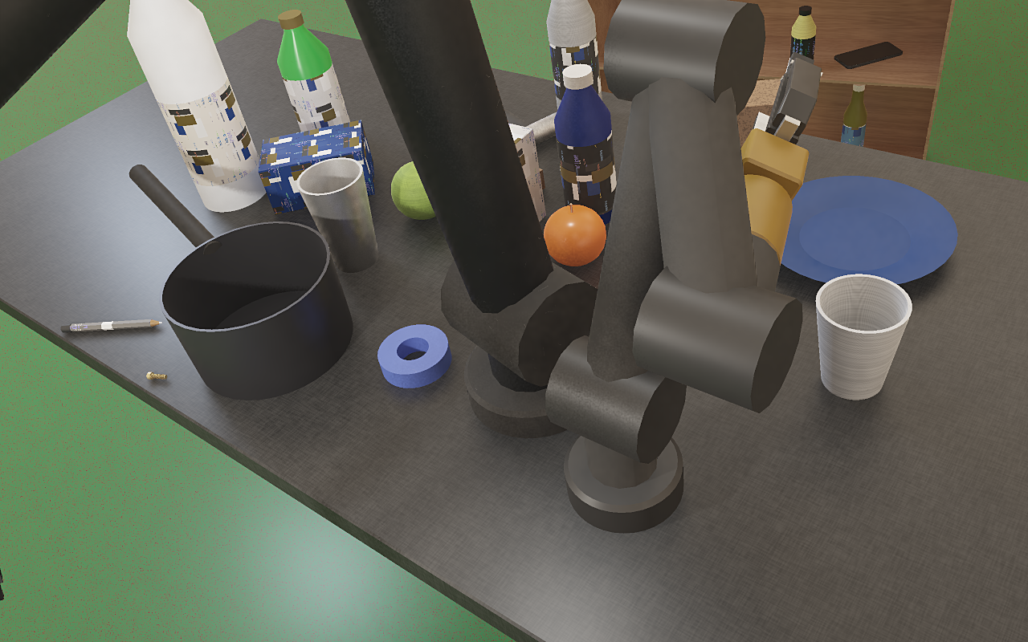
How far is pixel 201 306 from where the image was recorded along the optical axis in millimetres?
936

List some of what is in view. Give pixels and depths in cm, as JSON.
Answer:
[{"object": "box", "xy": [306, 152], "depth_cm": 109.3}, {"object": "bottle", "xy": [309, 75], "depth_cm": 114.6}]

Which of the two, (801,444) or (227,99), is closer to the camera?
(801,444)

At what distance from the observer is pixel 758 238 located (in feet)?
1.871

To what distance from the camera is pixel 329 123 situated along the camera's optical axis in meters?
1.194

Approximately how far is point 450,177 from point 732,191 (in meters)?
0.193

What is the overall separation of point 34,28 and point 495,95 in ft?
0.920

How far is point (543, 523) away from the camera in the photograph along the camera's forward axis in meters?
0.714

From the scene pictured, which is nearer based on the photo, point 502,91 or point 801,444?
point 801,444

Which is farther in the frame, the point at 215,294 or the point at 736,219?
the point at 215,294

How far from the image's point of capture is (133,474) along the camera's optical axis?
200.5 centimetres

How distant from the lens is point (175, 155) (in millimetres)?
1280

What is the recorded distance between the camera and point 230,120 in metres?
1.081

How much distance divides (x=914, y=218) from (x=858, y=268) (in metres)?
0.097

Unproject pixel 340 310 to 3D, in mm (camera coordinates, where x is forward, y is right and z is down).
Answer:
(889, -174, -10)

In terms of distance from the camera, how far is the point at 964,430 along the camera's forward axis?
721mm

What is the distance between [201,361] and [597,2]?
1.884 meters

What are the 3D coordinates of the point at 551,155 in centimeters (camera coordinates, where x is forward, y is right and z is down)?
(112.9, 4.8, -21.1)
